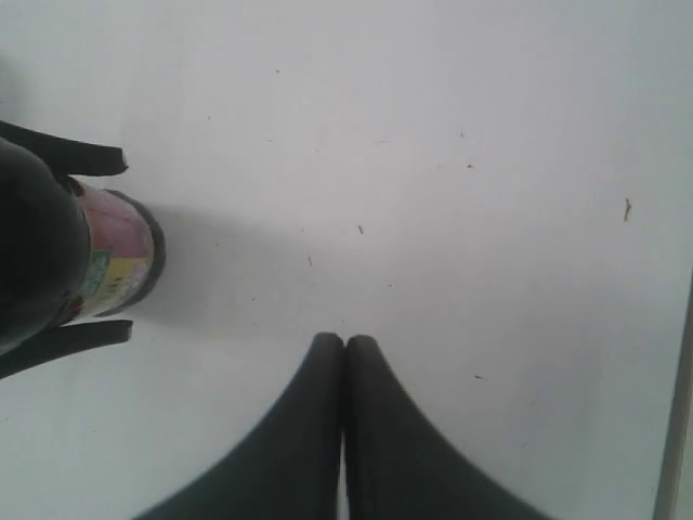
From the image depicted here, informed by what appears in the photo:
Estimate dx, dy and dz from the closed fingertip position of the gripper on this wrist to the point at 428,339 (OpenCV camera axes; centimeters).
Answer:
(4.9, 2.8, 19.3)

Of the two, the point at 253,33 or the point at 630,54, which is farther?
the point at 630,54

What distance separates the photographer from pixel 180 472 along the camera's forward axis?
294 millimetres

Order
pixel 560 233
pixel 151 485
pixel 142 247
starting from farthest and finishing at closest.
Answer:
pixel 560 233
pixel 151 485
pixel 142 247

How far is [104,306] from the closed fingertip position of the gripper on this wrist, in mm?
162

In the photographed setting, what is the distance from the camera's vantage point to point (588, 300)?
325mm

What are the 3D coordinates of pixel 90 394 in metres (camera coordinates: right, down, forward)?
(-0.137, 0.085, 0.291)

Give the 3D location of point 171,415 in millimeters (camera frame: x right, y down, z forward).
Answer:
(-95, 98, 295)

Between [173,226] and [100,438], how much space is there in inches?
4.72

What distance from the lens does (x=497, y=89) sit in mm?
323

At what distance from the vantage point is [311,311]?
30.6 cm

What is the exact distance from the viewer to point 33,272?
0.16m

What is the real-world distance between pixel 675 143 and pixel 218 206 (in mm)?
282

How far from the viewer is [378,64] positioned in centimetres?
31.5

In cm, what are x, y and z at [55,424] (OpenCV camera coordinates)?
(-15.4, 10.0, 28.8)

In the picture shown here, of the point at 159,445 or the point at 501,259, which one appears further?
the point at 501,259

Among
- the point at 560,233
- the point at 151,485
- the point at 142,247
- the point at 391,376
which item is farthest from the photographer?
the point at 560,233

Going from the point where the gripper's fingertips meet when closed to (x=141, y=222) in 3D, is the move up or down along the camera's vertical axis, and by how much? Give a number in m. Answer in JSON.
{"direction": "up", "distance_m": 0.039}

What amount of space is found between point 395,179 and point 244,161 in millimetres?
88

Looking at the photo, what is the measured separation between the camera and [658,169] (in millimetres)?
333

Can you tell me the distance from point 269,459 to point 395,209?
9.85 inches

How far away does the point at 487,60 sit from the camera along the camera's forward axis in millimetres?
323

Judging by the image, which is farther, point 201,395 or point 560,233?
point 560,233

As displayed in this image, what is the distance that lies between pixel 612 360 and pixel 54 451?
1.053 feet

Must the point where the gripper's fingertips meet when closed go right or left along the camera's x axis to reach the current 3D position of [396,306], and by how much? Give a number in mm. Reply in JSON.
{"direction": "right", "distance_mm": 31}

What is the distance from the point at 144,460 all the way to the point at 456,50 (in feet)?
0.96

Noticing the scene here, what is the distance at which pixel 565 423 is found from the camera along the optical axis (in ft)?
1.05
